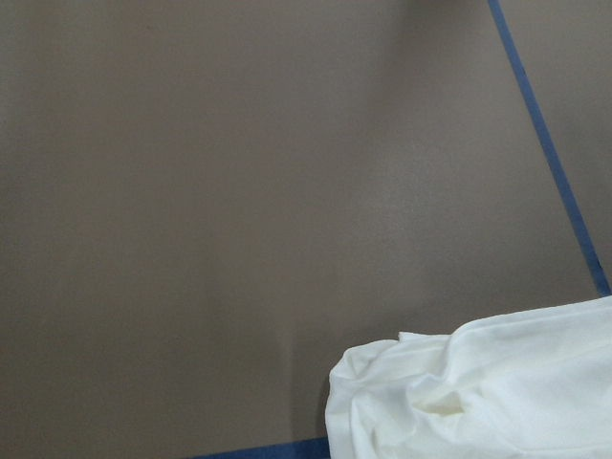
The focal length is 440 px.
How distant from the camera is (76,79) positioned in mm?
294

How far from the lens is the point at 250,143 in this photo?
292mm

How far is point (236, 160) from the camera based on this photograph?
28.7 cm

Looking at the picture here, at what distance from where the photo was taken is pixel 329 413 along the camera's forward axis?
0.757 feet

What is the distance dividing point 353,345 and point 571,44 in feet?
1.033

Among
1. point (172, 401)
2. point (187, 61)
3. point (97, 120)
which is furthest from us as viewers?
point (187, 61)

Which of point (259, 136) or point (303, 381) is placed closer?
point (303, 381)

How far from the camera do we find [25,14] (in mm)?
309

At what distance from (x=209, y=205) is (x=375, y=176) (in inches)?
4.30

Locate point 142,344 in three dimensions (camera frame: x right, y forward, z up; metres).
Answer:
(-0.088, 0.237, -0.060)

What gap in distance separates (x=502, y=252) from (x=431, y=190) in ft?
0.197

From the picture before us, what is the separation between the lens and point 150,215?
10.44 inches

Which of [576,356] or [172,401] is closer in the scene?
[172,401]

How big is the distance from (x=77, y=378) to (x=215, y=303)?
0.256 feet

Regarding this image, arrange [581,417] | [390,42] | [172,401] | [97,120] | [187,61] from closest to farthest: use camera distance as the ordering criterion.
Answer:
1. [172,401]
2. [581,417]
3. [97,120]
4. [187,61]
5. [390,42]

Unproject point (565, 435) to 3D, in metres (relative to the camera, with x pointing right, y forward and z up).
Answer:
(0.143, 0.244, -0.112)

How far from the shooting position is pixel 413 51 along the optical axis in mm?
342

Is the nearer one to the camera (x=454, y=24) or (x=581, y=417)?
(x=581, y=417)

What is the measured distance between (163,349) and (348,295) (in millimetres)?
107

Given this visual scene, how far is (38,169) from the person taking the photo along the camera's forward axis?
0.877 ft

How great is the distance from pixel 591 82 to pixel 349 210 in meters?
0.237

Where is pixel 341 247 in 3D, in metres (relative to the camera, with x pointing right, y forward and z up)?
(0.022, 0.273, -0.009)

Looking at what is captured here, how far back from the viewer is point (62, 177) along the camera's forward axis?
0.878 feet
